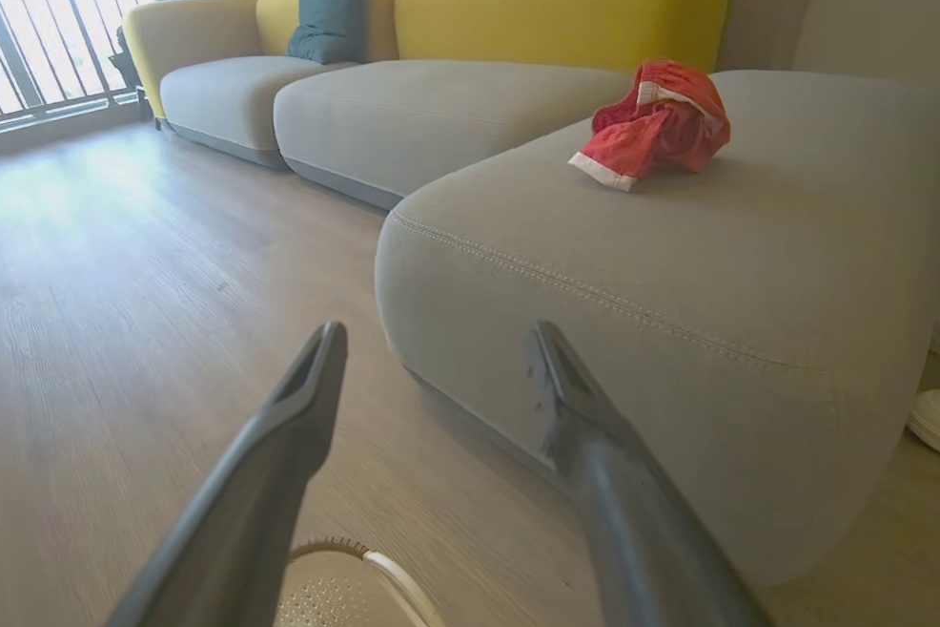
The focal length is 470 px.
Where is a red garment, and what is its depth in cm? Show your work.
Location: (663, 125)
Opposite edges: (605, 184), (709, 79)
Size in the image = sqrt((709 - 605)^2 + (184 - 79)^2) = 148 px
Actual size: about 15.2 cm
Depth = focal length * actual size / size in the image = 470 * 15.2 / 148 = 48.3 cm
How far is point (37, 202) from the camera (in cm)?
176.7
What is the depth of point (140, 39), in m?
2.189
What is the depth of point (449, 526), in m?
0.588
